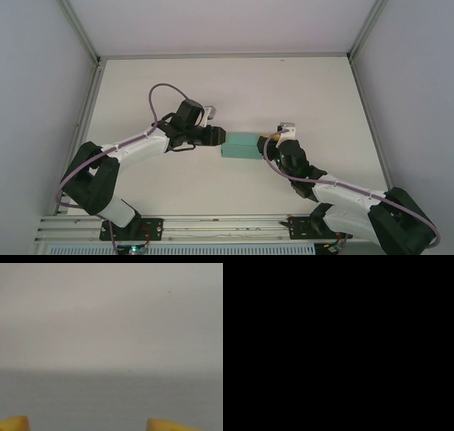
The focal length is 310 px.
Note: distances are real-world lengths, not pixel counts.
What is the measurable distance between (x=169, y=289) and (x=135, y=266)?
0.136ft

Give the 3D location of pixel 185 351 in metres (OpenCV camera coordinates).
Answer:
(0.048, 0.002, 0.211)

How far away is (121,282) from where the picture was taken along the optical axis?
262 mm

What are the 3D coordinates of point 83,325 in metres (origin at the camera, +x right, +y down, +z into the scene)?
(-0.023, -0.018, 0.252)

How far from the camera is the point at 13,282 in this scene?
313 millimetres

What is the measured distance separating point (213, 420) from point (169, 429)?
0.108 metres

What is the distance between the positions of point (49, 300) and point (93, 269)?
0.161ft

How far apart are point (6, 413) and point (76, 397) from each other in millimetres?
58

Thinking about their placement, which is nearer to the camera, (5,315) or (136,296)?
(136,296)

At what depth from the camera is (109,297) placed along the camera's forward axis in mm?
257

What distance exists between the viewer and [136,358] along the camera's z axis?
0.220 m

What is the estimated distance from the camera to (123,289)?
0.842 feet

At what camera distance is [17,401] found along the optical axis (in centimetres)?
23.6

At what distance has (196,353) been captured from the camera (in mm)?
208

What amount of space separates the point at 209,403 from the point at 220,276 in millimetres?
96

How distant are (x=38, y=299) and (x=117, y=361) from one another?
4.33 inches

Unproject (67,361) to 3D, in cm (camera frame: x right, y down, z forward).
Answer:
(-3.4, 1.1, 23.9)

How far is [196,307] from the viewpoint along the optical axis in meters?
0.225

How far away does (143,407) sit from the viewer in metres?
0.202

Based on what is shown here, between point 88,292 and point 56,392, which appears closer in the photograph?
point 56,392
